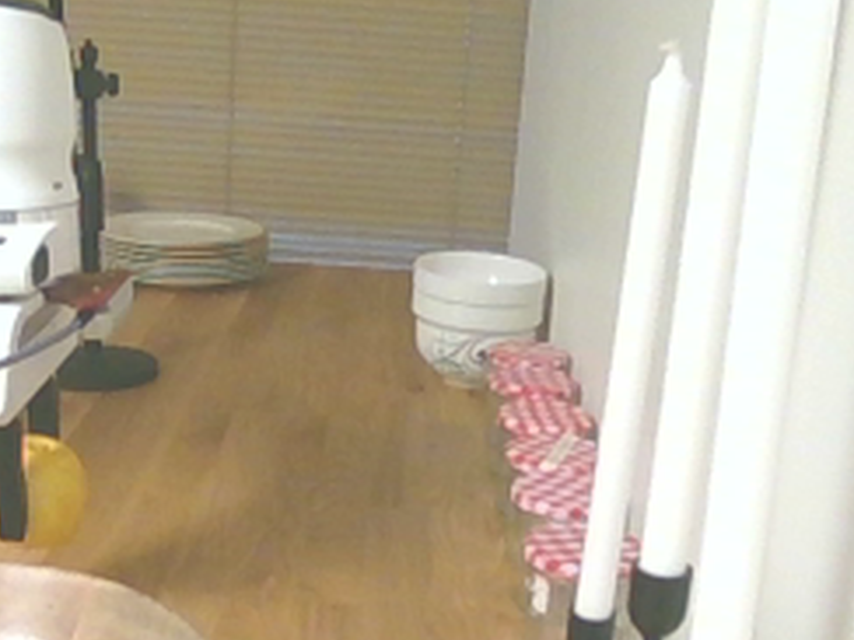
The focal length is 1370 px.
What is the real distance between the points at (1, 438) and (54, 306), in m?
0.112
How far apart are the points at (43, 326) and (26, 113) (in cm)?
14.7
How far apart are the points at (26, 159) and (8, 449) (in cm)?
18.7
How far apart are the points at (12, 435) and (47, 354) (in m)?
0.068
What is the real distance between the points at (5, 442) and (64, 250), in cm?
13.1
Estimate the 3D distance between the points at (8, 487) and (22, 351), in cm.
9.8
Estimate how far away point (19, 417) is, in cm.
89.1
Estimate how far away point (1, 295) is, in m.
0.826
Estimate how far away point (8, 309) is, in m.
0.825
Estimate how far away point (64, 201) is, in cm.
87.2
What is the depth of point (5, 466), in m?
0.899
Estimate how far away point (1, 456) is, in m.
0.896
